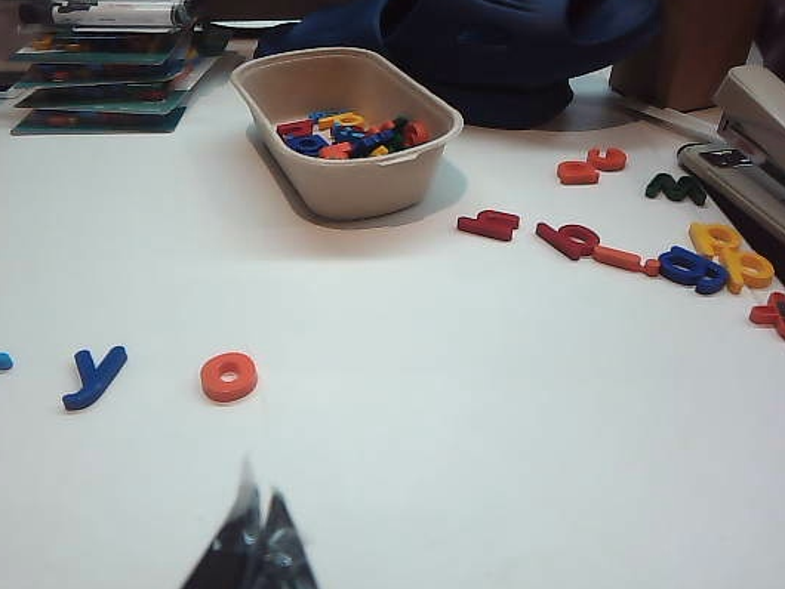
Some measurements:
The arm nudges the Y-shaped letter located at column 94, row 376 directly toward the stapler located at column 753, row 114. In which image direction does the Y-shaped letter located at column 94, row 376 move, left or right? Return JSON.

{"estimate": "right"}

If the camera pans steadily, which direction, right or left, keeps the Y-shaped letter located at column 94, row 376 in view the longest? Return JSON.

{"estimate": "left"}

